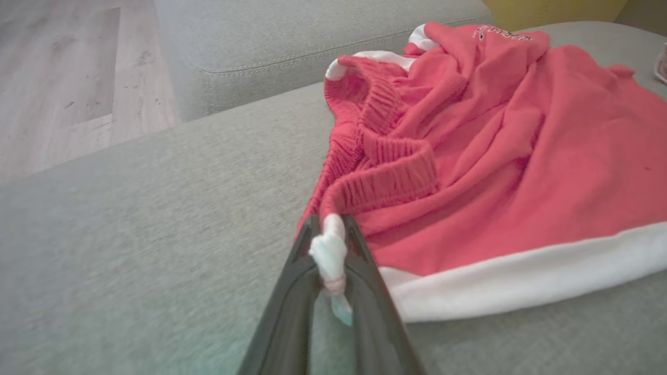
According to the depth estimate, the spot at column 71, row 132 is 76.8 cm from the camera.
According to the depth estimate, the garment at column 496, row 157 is 12.4 cm from the camera.
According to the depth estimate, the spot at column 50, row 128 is 78.0 cm from the camera.
